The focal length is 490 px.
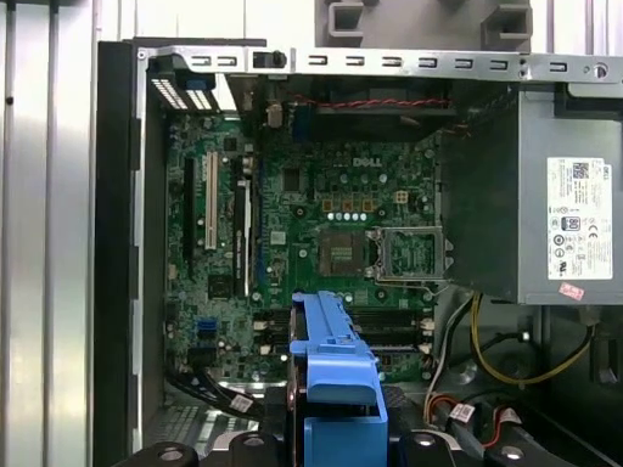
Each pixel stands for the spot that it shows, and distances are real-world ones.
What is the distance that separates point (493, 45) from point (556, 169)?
0.612 feet

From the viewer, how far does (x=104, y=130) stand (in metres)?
0.27

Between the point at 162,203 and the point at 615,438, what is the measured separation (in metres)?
0.38

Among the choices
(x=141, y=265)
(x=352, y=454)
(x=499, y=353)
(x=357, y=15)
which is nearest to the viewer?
(x=352, y=454)

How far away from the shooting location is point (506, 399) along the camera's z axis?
16.93 inches

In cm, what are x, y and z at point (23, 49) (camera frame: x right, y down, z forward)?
(-27.2, -17.4, 44.2)

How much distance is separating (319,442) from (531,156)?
0.25m

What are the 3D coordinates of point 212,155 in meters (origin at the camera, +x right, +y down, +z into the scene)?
(-0.087, -0.069, 0.421)

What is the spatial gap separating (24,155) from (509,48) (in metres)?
0.46

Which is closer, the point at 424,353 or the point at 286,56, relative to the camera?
the point at 286,56

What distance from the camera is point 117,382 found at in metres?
0.28

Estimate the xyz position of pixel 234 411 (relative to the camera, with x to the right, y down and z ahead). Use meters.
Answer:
(-0.061, 0.139, 0.378)

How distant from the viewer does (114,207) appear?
0.903 ft

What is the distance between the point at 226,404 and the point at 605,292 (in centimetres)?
27.8

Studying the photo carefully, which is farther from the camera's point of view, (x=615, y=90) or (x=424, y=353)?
(x=424, y=353)

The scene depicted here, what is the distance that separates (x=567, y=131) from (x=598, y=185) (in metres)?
0.04

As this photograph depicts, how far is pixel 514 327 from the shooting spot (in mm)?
463

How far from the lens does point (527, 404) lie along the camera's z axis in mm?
425

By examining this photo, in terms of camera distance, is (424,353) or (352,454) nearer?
(352,454)

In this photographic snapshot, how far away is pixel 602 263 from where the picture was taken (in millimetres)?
311

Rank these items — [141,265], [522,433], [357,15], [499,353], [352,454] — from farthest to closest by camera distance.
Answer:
[499,353] > [357,15] > [522,433] > [141,265] > [352,454]

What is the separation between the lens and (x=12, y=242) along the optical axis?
44.2 centimetres

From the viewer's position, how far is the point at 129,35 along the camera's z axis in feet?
1.47
